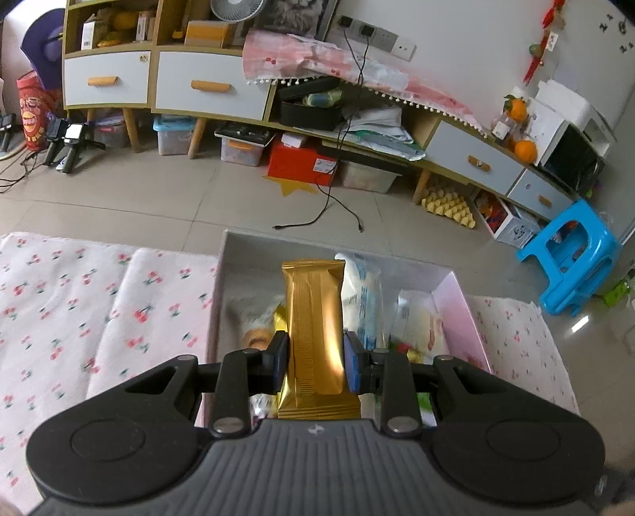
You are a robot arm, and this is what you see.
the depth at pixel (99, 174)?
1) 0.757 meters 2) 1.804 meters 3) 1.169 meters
1)
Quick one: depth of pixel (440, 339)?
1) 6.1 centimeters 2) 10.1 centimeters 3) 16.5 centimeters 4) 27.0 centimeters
4)
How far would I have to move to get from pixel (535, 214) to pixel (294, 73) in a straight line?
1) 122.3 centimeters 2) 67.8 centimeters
1)
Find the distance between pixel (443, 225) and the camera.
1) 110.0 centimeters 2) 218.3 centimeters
1)
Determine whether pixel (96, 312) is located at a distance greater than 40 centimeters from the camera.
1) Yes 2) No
2)
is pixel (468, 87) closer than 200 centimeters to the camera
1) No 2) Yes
2)
